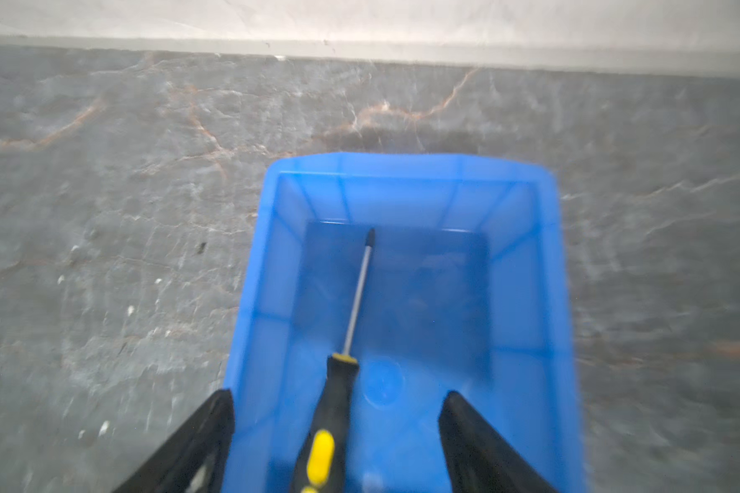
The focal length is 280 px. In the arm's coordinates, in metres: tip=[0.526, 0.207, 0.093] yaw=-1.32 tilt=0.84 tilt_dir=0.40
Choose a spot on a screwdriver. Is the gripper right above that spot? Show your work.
Screwdriver: at (319, 466)
Spot straight below the gripper: (355, 383)
Gap right in the image ≈ -0.015 m
Gap up in the image ≈ -0.032 m
Image right, in the arm's axes = (cos(yaw), sin(yaw)) = (cos(-1.32), sin(-1.32)) = (0.248, -0.969)
Image up, in the arm's axes = (-sin(yaw), cos(yaw)) = (0.969, 0.248)
Move = gap right × image right + gap up × image up = -0.015 × (0.248, -0.969) + (-0.032) × (0.969, 0.248) = (-0.035, 0.007) m
New position = tip + move = (0.526, 0.207) + (-0.035, 0.007) = (0.491, 0.214) m
Length of the move = √((-0.035)² + 0.007²) = 0.036 m
Lined up (within 0.02 m)? 0.036 ≥ 0.02, so no
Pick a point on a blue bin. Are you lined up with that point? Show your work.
Blue bin: at (465, 319)
Spot straight below the gripper: (355, 383)
Gap right in the image ≈ 0.063 m
Gap up in the image ≈ 0.030 m
Image right, in the arm's axes = (cos(yaw), sin(yaw)) = (cos(-1.32), sin(-1.32)) = (0.248, -0.969)
Image up, in the arm's axes = (-sin(yaw), cos(yaw)) = (0.969, 0.248)
Move = gap right × image right + gap up × image up = 0.063 × (0.248, -0.969) + 0.030 × (0.969, 0.248) = (0.045, -0.054) m
New position = tip + move = (0.526, 0.207) + (0.045, -0.054) = (0.571, 0.153) m
Length of the move = √(0.045² + (-0.054)²) = 0.070 m
Lined up (within 0.02 m)? 0.070 ≥ 0.02, so no
